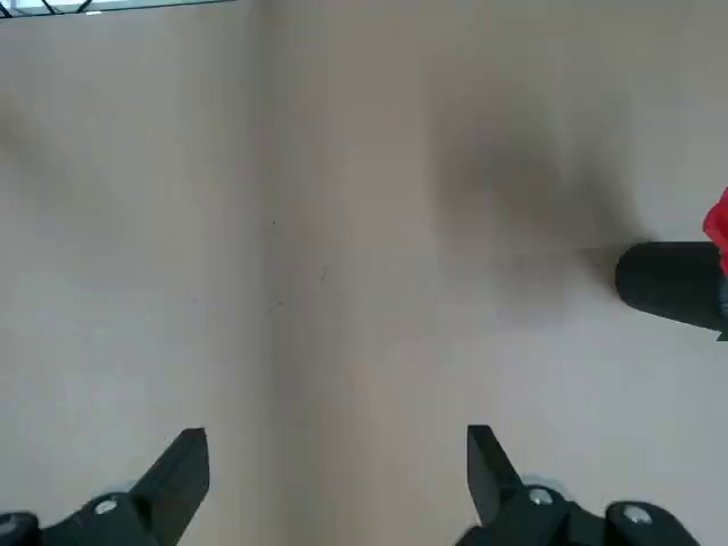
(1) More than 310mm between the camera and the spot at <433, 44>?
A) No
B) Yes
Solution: B) Yes
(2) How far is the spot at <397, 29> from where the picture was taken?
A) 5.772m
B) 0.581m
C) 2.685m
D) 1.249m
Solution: B) 0.581m
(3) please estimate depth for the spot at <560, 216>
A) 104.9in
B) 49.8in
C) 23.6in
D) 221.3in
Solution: C) 23.6in
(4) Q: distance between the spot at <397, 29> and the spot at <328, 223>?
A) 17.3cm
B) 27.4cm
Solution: B) 27.4cm
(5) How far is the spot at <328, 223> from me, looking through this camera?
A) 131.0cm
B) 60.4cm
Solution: B) 60.4cm
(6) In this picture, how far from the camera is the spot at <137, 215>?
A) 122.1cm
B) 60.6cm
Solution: B) 60.6cm
